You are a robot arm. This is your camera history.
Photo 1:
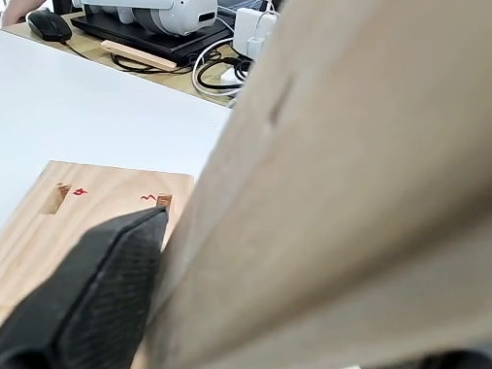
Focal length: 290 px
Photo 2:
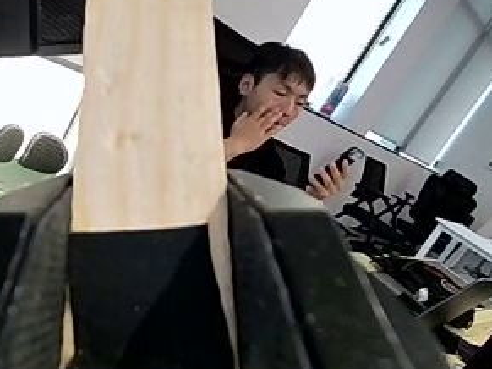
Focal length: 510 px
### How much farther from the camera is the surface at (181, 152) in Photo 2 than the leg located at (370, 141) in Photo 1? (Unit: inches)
2.3 inches

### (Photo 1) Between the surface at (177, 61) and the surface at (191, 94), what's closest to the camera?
the surface at (191, 94)

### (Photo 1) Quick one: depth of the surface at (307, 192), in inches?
approximately 1.9 inches

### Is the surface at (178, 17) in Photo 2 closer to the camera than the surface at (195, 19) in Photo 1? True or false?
true

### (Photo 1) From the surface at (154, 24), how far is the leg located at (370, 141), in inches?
approximately 24.5 inches

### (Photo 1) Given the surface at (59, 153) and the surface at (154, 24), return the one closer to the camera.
the surface at (59, 153)

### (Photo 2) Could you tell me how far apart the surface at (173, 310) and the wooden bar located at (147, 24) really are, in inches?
approximately 2.5 inches

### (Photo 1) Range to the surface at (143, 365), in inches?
approximately 3.2 inches

